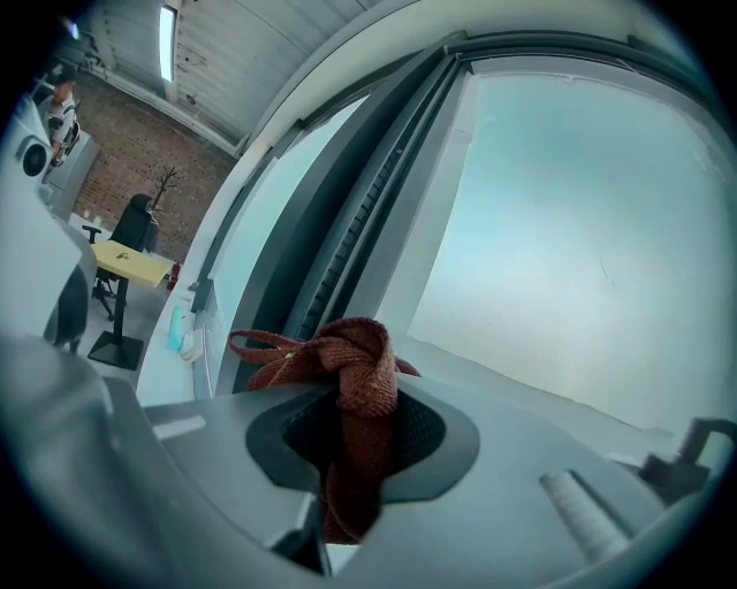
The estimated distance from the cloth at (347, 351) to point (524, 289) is 7in.
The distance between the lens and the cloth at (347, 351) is 3in.
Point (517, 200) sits 6in from the camera.
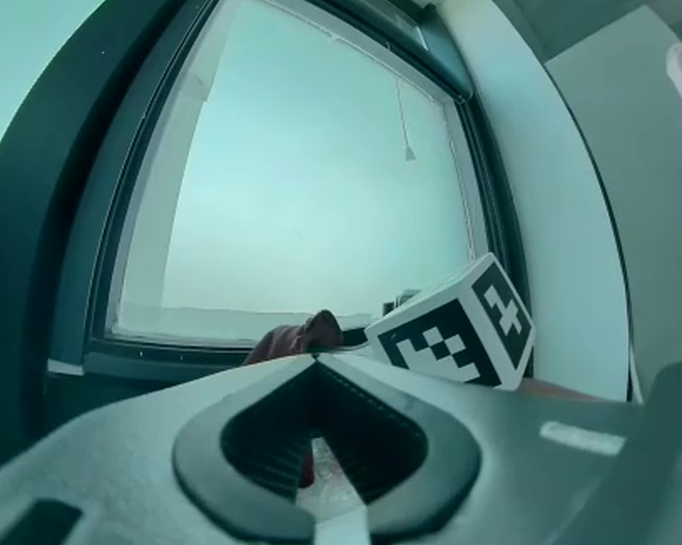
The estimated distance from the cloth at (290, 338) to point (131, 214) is 9in.
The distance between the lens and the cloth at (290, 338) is 8in.
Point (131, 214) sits 9in from the camera.
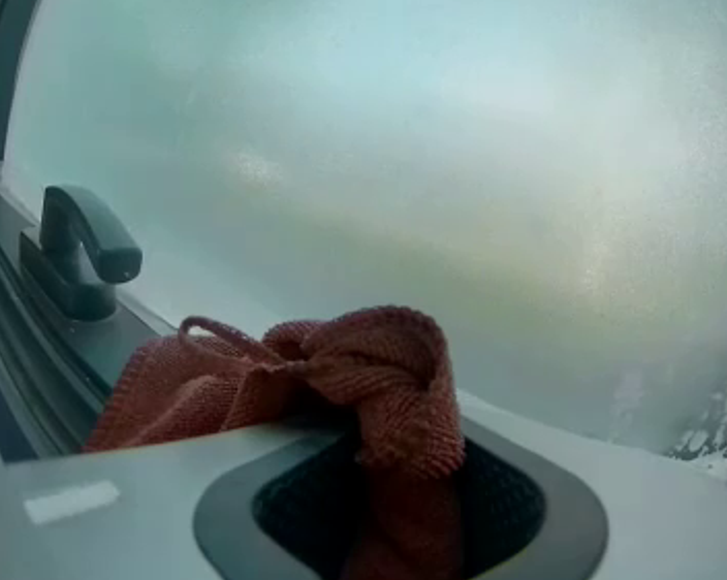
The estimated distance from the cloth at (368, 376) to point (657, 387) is 4in.
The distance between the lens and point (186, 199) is 6in.
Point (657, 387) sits 3in from the camera.
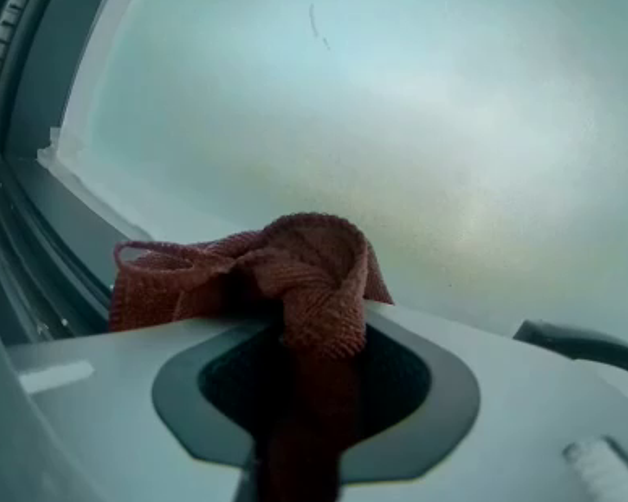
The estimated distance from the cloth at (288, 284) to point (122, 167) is 6in.
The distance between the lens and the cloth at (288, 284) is 3in.
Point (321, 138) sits 4in from the camera.
